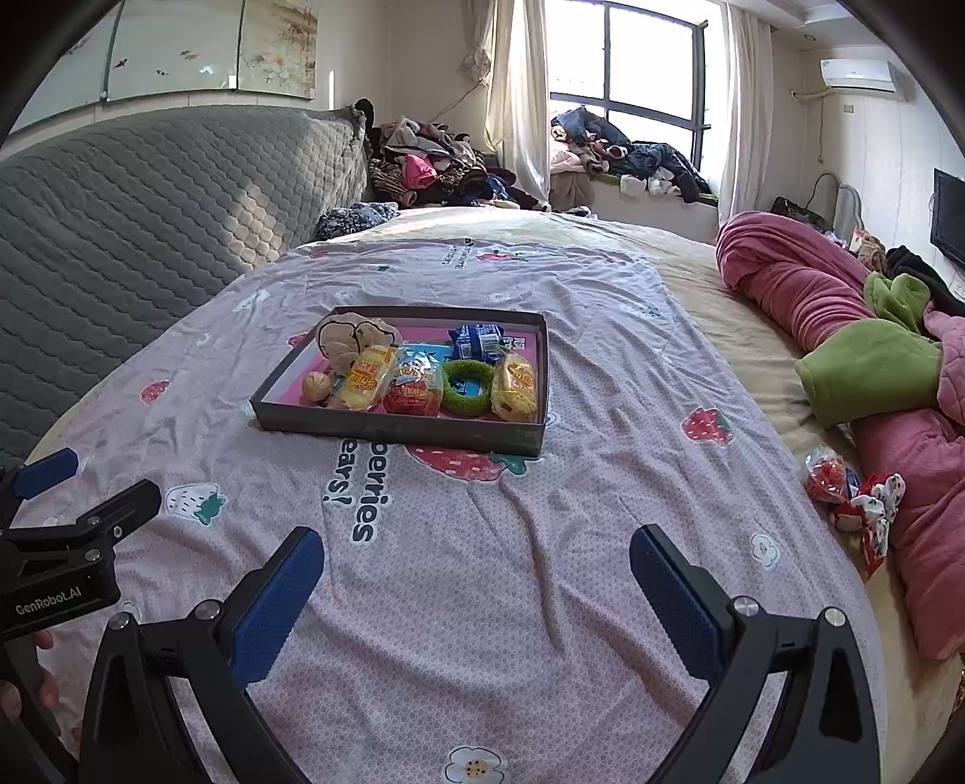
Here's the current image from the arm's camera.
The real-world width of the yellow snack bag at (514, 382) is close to 1.7 inches.
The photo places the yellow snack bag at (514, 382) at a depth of 13.4 inches.
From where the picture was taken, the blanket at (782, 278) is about 21.2 inches away.
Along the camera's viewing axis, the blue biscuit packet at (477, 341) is 16.7 inches out.
